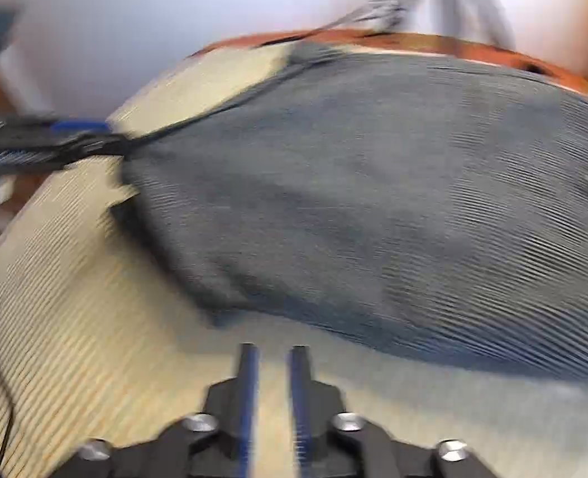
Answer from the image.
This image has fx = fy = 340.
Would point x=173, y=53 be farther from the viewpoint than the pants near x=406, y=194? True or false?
true
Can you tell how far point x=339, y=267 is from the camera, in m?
approx. 0.15 m
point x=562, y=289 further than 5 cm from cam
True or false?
true
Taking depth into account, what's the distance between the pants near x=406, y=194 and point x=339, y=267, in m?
approx. 0.05 m
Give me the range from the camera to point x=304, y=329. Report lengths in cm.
approx. 16 cm
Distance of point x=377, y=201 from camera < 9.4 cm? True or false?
false
